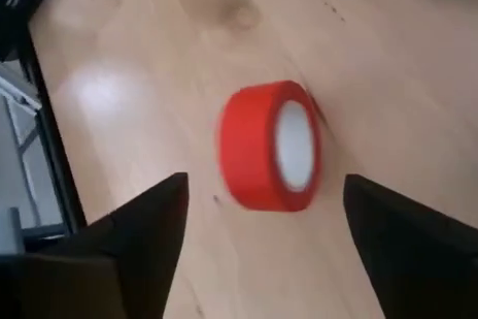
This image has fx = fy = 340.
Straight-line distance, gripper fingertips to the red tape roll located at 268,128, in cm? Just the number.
2.8
